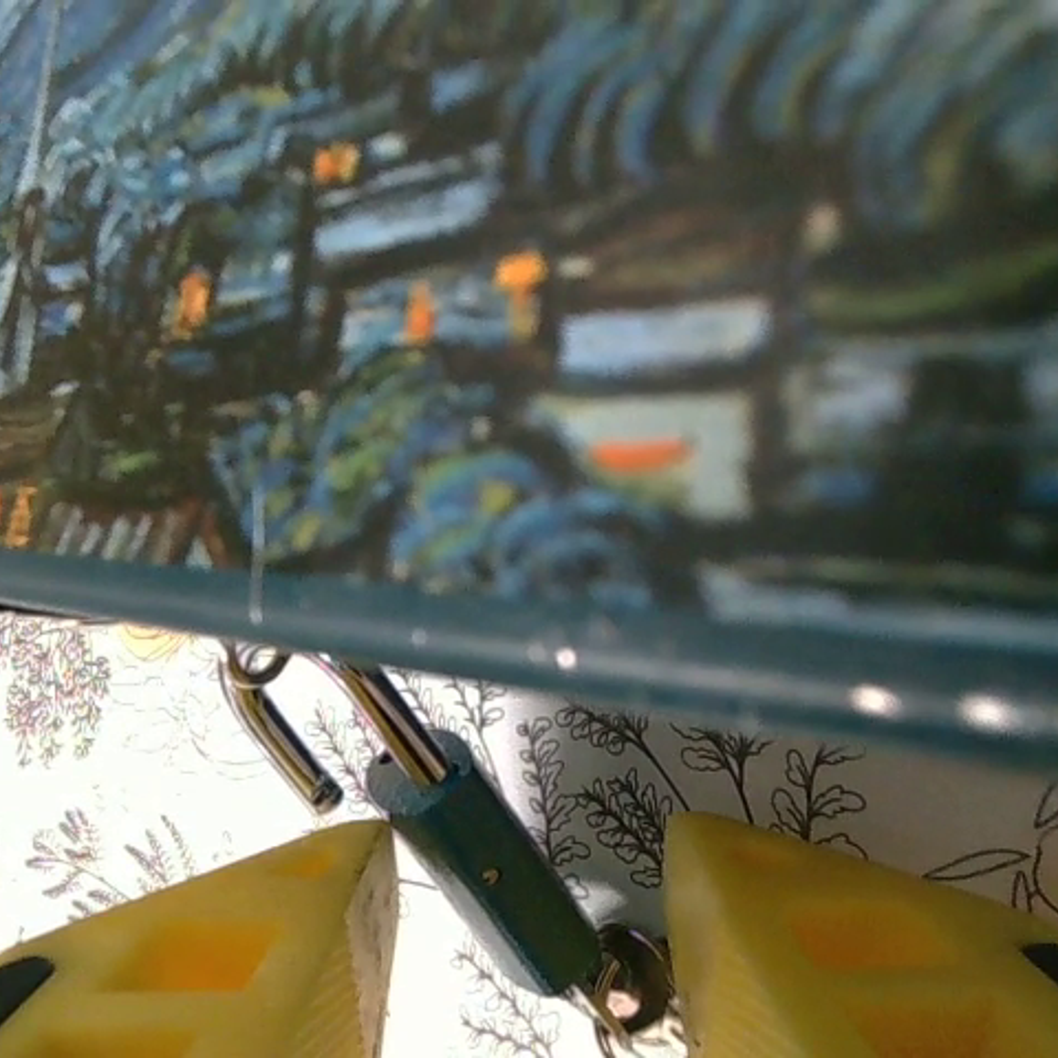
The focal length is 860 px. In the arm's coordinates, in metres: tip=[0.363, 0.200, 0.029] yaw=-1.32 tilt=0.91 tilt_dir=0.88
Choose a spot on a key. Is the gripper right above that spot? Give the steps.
Key: at (631, 977)
Where the gripper would land: (530, 856)
Offset right in the image ≈ 0.003 m
Offset up in the image ≈ -0.015 m
Image right, in the arm's axes = (cos(yaw), sin(yaw)) = (cos(-1.32), sin(-1.32)) = (0.248, -0.969)
Image up, in the arm's axes = (-sin(yaw), cos(yaw)) = (0.969, 0.248)
Move = offset right * image right + offset up * image up = 0.003 * (0.248, -0.969) + (-0.015) * (0.969, 0.248) = (-0.014, -0.007) m
Goal = tip + move = (0.363, 0.200) + (-0.014, -0.007) = (0.349, 0.193) m
Distance to move = sqrt((-0.014)^2 + (-0.007)^2) = 0.016 m
Lined up (within 0.02 m)? 0.016 < 0.02, so yes
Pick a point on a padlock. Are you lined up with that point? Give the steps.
Padlock: at (483, 873)
Where the gripper would land: (530, 856)
Offset right in the image ≈ 0.003 m
Offset up in the image ≈ -0.001 m
Image right, in the arm's axes = (cos(yaw), sin(yaw)) = (cos(-1.32), sin(-1.32)) = (0.248, -0.969)
Image up, in the arm's axes = (-sin(yaw), cos(yaw)) = (0.969, 0.248)
Move = offset right * image right + offset up * image up = 0.003 * (0.248, -0.969) + (-0.001) * (0.969, 0.248) = (0.000, -0.003) m
Goal = tip + move = (0.363, 0.200) + (0.000, -0.003) = (0.363, 0.197) m
Distance to move = sqrt(0.000^2 + (-0.003)^2) = 0.003 m
Lined up (within 0.02 m)? 0.003 < 0.02, so yes
